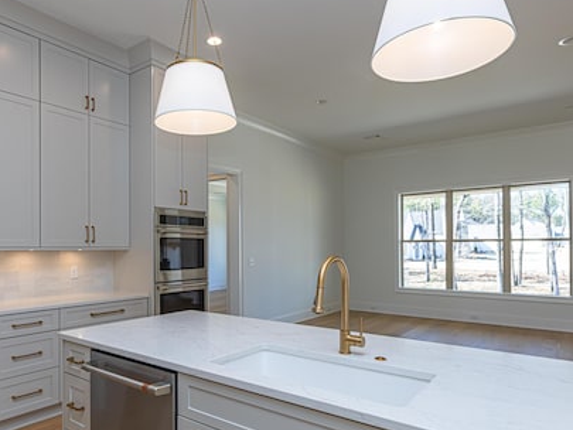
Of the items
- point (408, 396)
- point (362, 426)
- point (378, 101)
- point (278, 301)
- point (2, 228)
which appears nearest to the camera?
point (362, 426)

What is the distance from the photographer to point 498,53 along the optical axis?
1.47 meters

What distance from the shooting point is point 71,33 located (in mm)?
3354

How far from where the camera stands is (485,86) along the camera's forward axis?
5.00m

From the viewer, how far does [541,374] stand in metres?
1.47

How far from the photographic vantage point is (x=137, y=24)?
3358 mm

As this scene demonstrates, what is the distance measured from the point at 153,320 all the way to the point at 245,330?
0.58m

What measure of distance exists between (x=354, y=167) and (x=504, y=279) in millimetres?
3110

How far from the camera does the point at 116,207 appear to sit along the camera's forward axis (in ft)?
12.1

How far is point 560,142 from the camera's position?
666 centimetres

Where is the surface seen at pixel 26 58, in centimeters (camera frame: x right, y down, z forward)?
(-196, -118, 308)

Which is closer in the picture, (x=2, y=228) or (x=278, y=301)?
(x=2, y=228)

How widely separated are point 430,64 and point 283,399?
1.22 meters

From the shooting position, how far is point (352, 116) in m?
5.96

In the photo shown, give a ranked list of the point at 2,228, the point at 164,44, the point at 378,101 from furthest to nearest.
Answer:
the point at 378,101
the point at 164,44
the point at 2,228

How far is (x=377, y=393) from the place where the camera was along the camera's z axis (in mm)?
1543

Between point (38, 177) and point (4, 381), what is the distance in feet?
4.90

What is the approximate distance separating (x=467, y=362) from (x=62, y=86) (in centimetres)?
338

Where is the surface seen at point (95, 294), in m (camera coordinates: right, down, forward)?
(-1.71, 0.71, 3.62)

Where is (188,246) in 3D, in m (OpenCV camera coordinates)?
(-0.94, 0.31, 3.99)

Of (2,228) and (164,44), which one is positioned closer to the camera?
(2,228)

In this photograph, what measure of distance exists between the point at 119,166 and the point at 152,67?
0.91 meters

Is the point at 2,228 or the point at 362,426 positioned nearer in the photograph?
the point at 362,426
